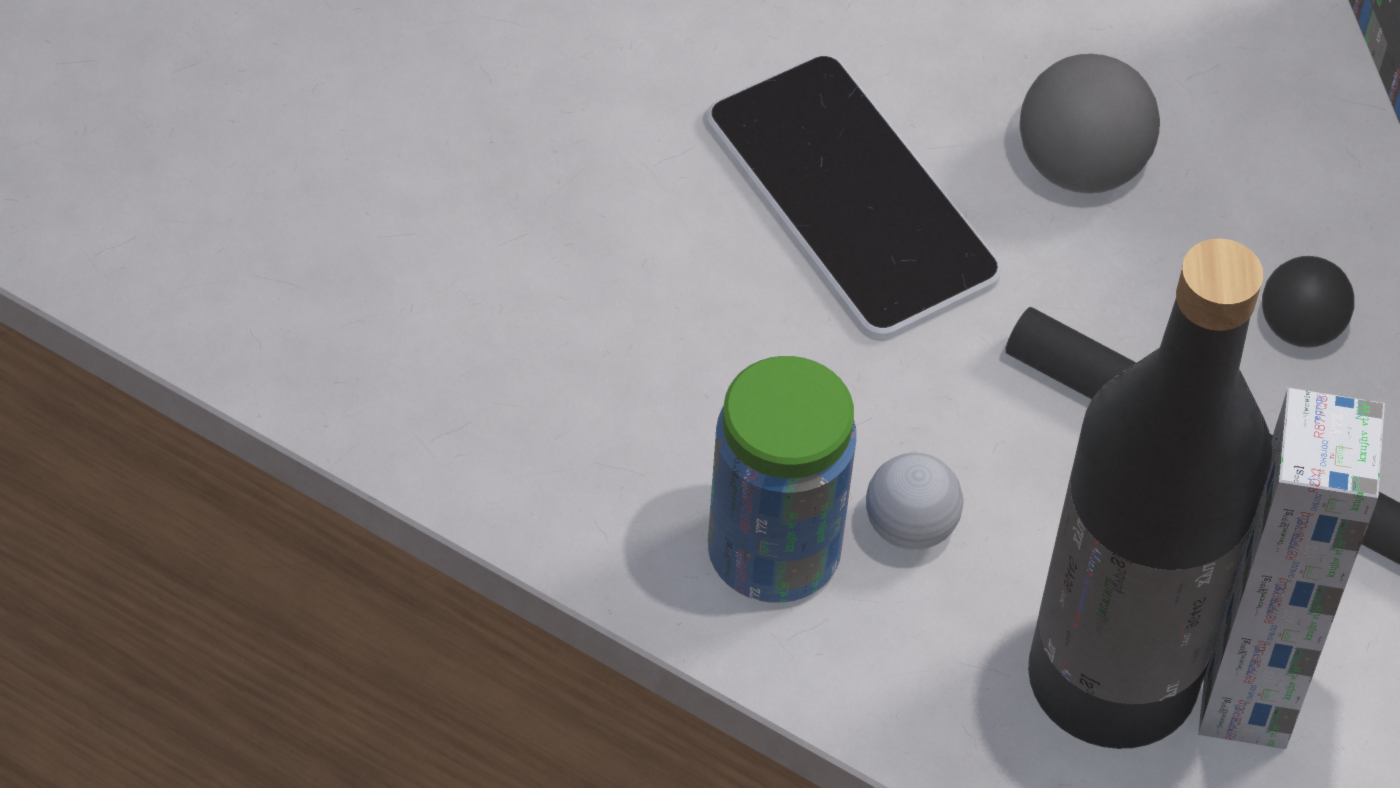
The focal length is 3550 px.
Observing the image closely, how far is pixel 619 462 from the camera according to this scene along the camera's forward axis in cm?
161.7

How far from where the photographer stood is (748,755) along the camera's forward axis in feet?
7.65

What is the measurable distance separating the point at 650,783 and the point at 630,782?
13mm

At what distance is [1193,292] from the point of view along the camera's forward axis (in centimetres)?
131.1

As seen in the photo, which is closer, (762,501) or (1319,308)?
(762,501)

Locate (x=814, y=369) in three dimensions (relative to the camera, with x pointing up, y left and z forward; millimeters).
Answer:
(10, -49, 1508)

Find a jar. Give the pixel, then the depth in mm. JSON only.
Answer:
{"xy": [781, 479], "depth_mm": 1495}

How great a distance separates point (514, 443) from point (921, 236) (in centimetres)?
22.3

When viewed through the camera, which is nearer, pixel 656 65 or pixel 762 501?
pixel 762 501

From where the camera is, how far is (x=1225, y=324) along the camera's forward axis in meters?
1.32

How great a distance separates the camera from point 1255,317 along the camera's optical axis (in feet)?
5.50

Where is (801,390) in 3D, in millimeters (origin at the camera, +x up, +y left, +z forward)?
(1, -43, 1501)

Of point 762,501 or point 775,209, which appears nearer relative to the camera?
point 762,501

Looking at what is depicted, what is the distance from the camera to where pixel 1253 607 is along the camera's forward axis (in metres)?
1.46

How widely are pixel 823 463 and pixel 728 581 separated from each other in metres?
0.11

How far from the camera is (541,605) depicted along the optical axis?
1.58 metres

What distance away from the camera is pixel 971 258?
66.10 inches

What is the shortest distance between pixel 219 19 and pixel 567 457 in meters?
0.31
